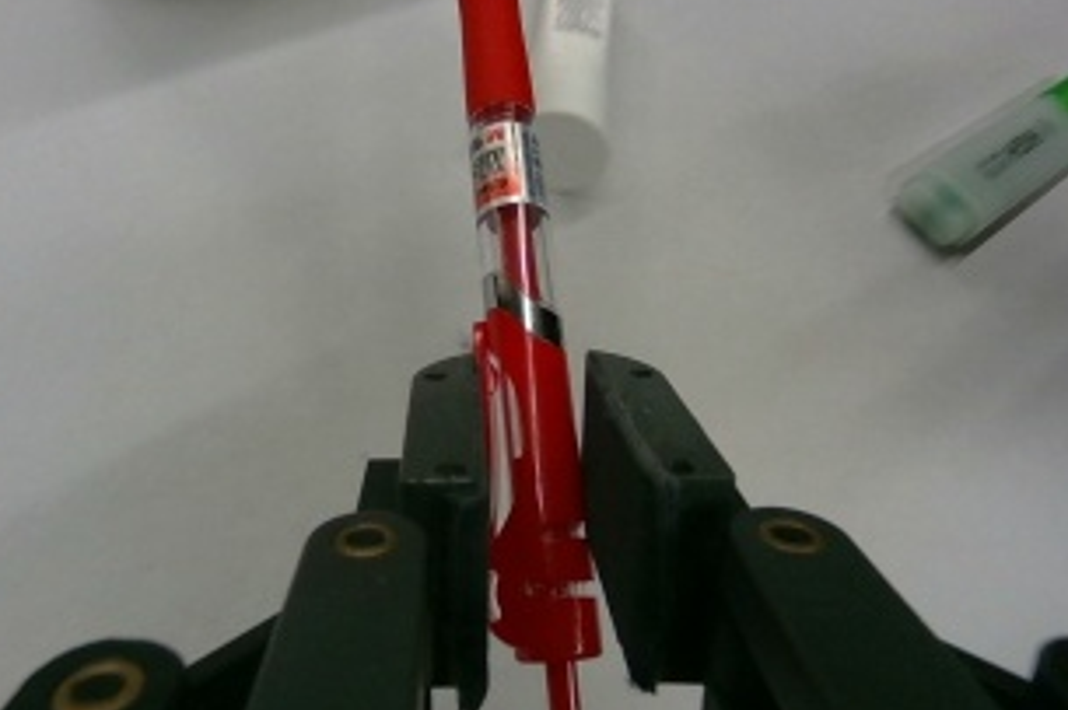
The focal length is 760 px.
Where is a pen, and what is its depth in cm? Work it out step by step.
Position in the image: (509, 208)
Opposite edges: (473, 348), (560, 337)
Size in the image = √((560 − 473)² + (348 − 337)²) = 88 px
Physical size ≈ 1.1 cm
Distance from the camera = focal length × physical size ÷ size in the image = 760 × 1.1 ÷ 88 = 9.5 cm
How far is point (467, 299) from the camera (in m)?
0.185
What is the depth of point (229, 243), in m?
0.179
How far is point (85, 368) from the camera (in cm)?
15.8
